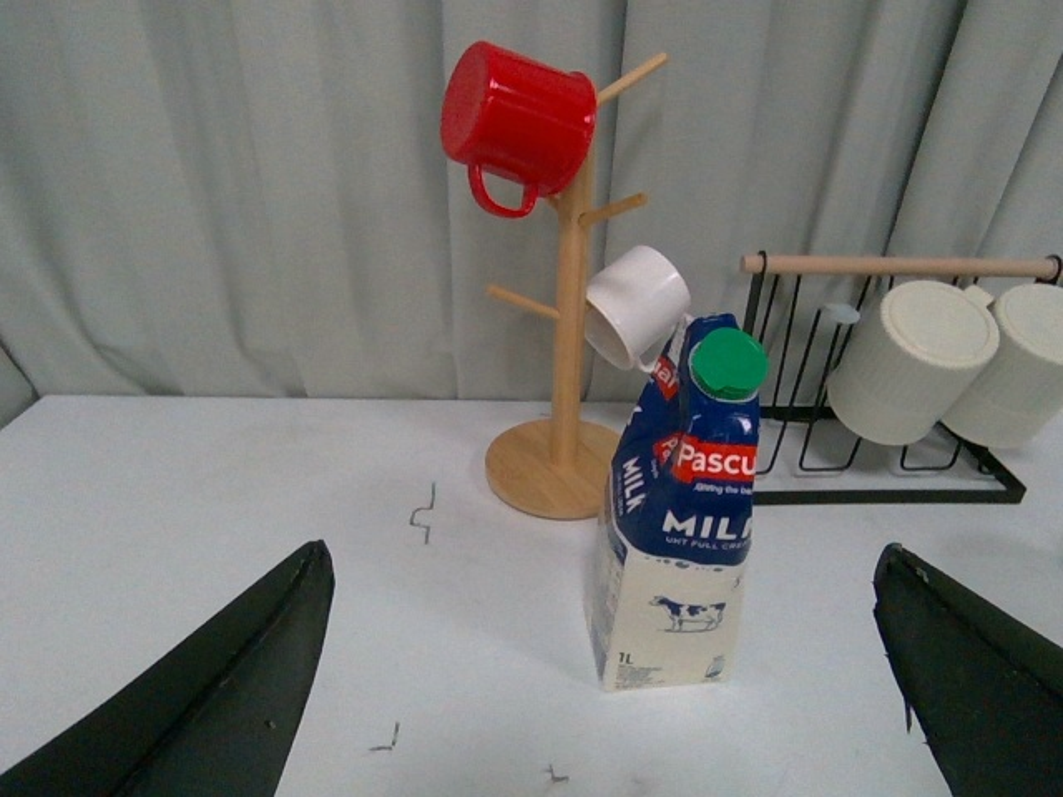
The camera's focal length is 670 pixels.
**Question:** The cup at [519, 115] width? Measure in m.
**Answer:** 0.089 m.

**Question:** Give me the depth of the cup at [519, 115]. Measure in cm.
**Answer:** 35.7 cm.

